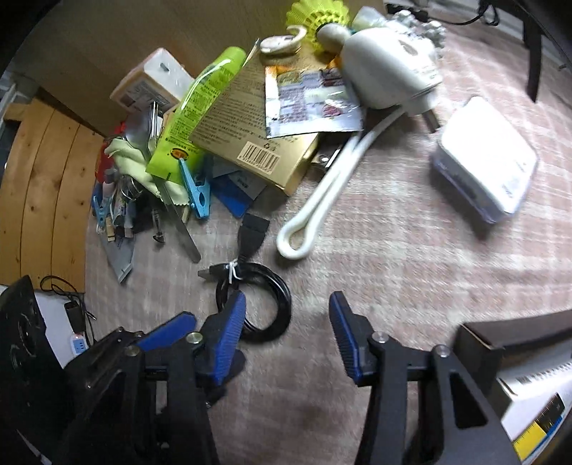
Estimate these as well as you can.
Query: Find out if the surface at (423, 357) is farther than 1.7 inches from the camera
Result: yes
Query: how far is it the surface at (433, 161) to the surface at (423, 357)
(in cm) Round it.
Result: about 13 centimeters
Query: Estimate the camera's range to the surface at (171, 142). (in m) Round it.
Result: about 0.17 meters
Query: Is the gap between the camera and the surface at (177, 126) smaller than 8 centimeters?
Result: no
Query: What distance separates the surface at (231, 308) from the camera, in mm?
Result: about 100 millimeters
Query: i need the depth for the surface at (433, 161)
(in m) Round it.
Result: about 0.13 meters
